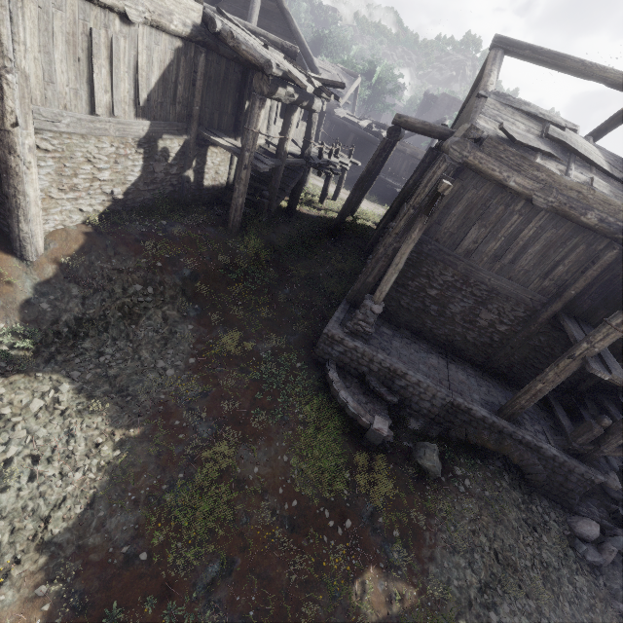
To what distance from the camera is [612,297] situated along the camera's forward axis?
872 centimetres

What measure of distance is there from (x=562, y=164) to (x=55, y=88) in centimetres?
1204

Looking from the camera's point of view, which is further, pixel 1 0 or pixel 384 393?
pixel 384 393

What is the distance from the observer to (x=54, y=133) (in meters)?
6.78

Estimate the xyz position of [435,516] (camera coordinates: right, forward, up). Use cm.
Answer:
(299, 752, -494)

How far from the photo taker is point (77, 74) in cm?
666

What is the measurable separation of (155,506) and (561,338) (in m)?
11.6

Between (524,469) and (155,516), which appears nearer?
(155,516)

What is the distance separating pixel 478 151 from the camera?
8.20 m

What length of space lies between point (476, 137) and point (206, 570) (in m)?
11.4

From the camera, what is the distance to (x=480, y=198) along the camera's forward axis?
340 inches

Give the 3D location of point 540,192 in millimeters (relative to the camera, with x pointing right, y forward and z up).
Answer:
(5956, 8094, 3098)

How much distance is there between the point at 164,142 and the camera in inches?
371

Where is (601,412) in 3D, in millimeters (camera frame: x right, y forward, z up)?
(9457, 10172, -3290)

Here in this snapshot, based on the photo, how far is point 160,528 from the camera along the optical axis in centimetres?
568

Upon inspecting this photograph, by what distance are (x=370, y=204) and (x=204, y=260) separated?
17.6m

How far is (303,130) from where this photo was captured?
17.3 meters

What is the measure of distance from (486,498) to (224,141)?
13.2m

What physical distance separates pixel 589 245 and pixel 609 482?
6298 mm

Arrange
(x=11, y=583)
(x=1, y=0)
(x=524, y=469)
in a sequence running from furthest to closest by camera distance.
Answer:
(x=524, y=469)
(x=1, y=0)
(x=11, y=583)

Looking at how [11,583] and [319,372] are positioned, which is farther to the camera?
[319,372]

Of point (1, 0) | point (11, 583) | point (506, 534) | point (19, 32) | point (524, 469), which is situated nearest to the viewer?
point (11, 583)

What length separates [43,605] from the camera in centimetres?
458
